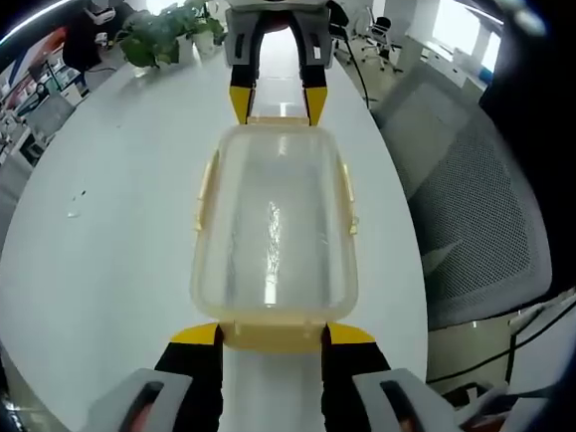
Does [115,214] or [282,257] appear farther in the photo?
[115,214]

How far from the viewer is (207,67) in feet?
1.714

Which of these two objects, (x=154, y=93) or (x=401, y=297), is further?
(x=154, y=93)

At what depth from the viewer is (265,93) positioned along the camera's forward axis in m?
0.418

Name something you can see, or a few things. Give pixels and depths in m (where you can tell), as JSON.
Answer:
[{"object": "clear plastic container", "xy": [272, 224]}, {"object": "potted plant", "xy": [164, 30]}, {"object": "grey mesh office chair", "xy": [467, 204]}, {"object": "white table", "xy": [107, 213], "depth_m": 0.258}, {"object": "yellow latch", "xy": [272, 338], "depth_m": 0.105}]

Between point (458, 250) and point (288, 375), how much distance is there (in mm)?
270

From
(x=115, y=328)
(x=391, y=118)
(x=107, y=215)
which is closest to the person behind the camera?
(x=115, y=328)

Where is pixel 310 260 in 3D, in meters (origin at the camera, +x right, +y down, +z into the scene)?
(0.022, 0.041, 0.195)

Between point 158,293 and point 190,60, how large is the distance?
768mm

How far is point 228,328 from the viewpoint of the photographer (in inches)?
4.01

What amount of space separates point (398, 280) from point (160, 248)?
30.5cm

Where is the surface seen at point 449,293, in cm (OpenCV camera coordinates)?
(23.0, 10.5, 21.8)

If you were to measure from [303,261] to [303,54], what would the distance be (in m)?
0.195

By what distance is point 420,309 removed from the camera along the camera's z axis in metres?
0.207

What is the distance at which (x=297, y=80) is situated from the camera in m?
0.460

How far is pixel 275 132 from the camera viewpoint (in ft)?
0.658

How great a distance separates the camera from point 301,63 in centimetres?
15.8

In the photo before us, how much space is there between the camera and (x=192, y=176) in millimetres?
292
